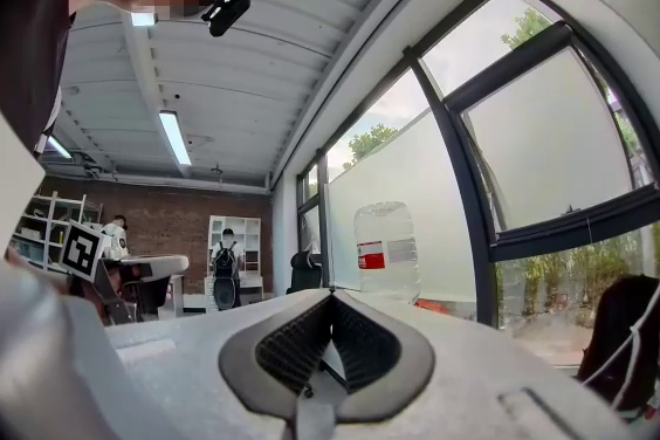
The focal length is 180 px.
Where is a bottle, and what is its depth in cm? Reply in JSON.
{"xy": [383, 226], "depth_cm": 61.7}
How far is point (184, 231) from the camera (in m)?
2.91
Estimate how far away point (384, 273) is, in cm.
57.7
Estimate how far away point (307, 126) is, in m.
2.13
